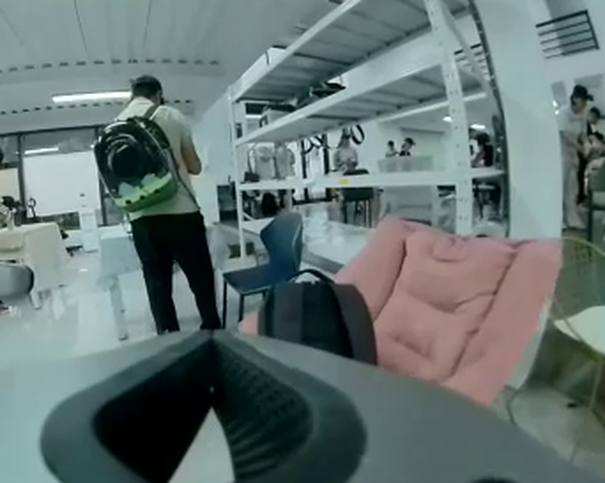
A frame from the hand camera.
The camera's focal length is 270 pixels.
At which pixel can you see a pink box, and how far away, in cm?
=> This image doesn't seem to have a pink box in it.
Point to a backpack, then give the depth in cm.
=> x=315, y=317, 69 centimetres
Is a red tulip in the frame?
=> no
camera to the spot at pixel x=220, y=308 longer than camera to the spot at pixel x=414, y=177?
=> yes
